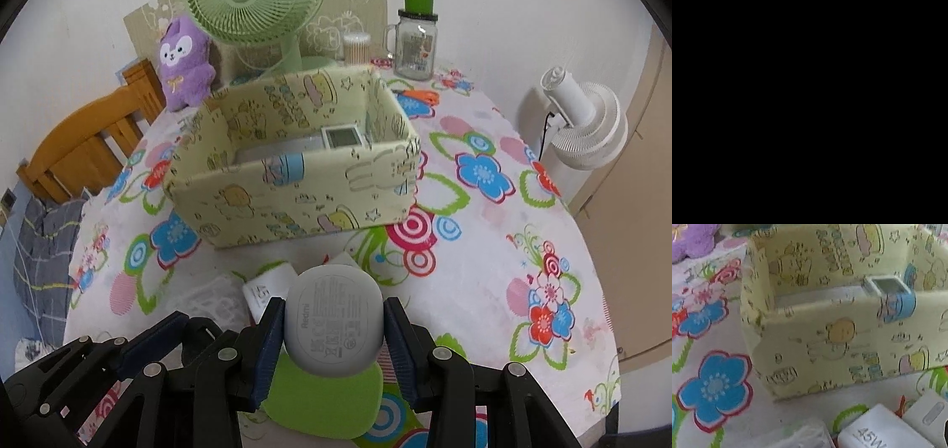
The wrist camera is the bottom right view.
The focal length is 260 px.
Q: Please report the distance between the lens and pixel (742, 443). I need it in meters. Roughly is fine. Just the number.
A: 0.20
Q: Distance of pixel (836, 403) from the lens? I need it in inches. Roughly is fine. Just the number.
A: 9
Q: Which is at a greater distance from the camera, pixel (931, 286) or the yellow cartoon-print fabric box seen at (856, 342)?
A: pixel (931, 286)
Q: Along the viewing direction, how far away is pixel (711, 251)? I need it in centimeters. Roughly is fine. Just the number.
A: 49
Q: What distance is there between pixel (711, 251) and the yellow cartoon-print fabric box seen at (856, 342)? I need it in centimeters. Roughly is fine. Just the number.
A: 43
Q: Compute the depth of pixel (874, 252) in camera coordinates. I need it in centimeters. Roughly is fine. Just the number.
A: 30
